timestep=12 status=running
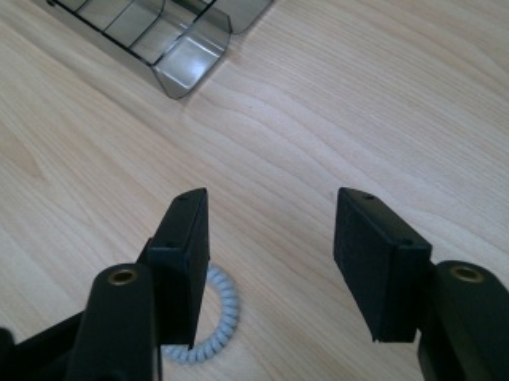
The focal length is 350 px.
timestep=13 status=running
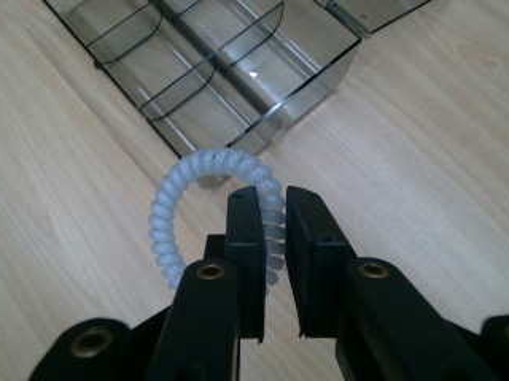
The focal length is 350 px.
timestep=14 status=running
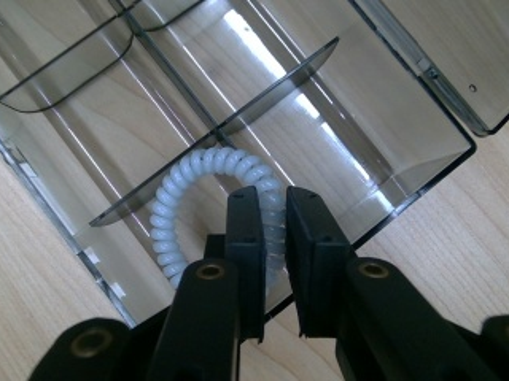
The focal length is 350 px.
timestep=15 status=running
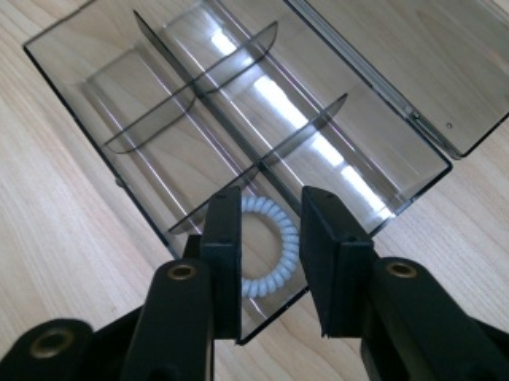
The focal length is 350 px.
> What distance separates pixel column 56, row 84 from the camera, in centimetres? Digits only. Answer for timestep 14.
14
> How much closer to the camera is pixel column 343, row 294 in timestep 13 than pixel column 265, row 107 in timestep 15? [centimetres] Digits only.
14
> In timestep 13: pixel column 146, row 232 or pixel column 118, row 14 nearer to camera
pixel column 146, row 232
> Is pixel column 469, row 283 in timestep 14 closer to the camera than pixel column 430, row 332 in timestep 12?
No
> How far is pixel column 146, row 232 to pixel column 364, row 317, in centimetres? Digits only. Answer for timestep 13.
17
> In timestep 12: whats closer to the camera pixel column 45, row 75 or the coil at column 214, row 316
coil at column 214, row 316
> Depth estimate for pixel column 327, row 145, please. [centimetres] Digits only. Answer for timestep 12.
21
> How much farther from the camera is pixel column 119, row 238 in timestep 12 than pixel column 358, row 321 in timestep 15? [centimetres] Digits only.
12
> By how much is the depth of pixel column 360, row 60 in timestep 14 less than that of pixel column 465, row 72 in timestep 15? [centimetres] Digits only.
6
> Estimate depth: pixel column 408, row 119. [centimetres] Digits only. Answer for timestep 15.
16
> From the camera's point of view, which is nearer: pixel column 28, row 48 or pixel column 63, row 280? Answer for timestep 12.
pixel column 63, row 280
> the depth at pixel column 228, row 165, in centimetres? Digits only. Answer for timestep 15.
20
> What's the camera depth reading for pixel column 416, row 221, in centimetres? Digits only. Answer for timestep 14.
16
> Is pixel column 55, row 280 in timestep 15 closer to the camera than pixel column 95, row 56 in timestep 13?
Yes
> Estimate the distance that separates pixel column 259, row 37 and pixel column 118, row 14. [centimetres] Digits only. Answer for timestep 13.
11
